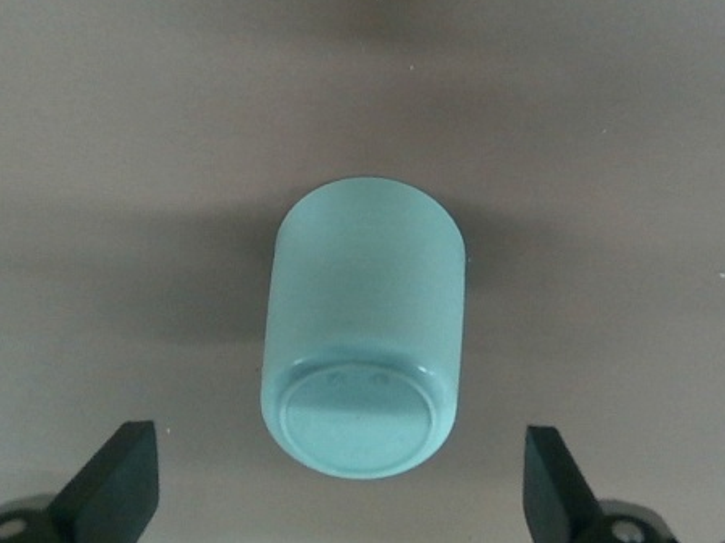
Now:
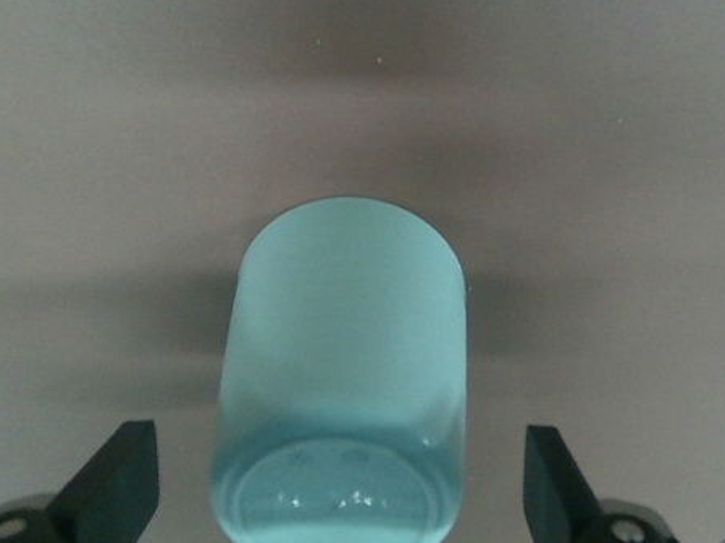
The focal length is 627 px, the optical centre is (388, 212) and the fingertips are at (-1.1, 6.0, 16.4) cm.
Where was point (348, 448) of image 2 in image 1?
[373, 372]
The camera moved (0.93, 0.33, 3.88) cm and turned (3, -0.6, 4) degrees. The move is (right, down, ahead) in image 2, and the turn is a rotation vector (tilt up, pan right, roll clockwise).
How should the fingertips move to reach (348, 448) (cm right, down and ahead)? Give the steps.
Same point in image 1: (373, 372)
Lens distortion: small
Without the rotation = (373, 372) rotated by (-3, 0.6, -4) degrees = (392, 408)
Shift in x = 392 − 348 = 44 px
Pixels from centre = 392 − 388 = 4 px
Depth = (focal length × move right − pixels from centre × move ahead) / shift = (627 × 0.93 − 4 × 3.88) / 44 = (583.11 − 15.52) / 44 = 567.59 / 44 = 12.9 cm
Right of the camera = (x − centre x) × depth / focal length = (348 − 388) × 12.9 / 627 = -0.8 cm
Down from the camera = (y − centre y) × depth / focal length = (448 − 212) × 12.9 / 627 = 4.9 cm
Offset = (right, down, depth) − fingertips = (-0.8, 4.9, 12.9) − (-1.1, 6.0, 16.4) = (0.3, -1.1, -3.5) cm
Would closing now pinch that exact spot? maybe
